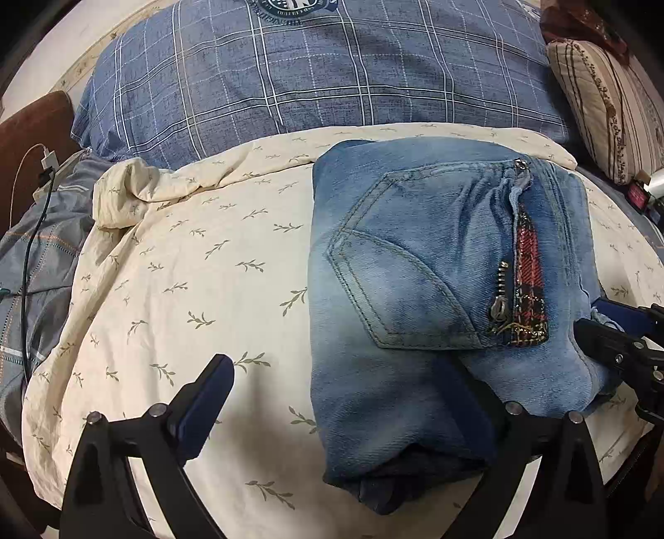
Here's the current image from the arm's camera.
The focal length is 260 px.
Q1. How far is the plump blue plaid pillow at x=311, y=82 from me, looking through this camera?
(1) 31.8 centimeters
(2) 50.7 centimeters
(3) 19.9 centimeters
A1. (1)

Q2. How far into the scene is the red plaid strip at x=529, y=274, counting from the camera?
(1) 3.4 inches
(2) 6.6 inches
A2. (1)

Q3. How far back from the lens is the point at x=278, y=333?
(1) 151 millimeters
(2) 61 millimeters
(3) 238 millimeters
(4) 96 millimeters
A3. (1)

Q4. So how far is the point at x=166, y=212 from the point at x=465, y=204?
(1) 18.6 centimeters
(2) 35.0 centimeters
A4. (2)

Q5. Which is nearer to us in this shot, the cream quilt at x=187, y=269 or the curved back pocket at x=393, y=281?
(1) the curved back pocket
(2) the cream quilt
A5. (1)

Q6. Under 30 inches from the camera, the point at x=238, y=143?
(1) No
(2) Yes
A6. (2)

